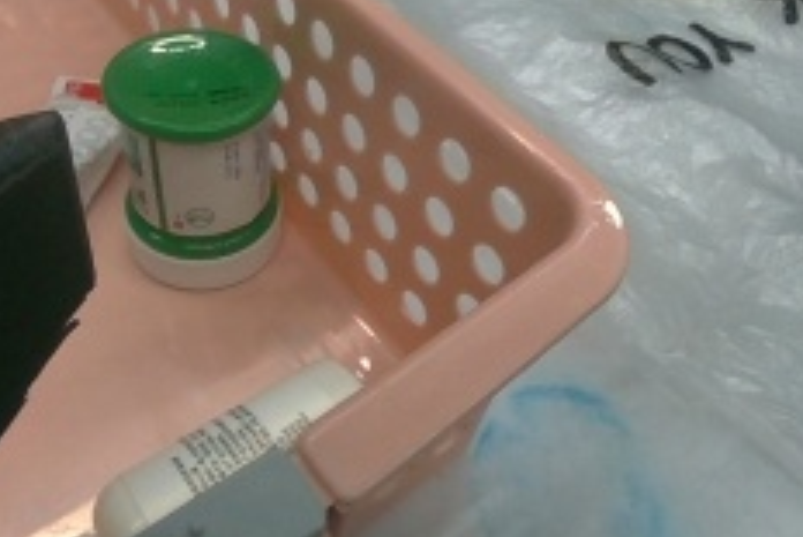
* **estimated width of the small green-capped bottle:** 3 cm.
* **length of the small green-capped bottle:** 7 cm.
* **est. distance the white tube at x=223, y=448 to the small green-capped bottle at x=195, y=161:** 6 cm.
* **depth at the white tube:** 14 cm.
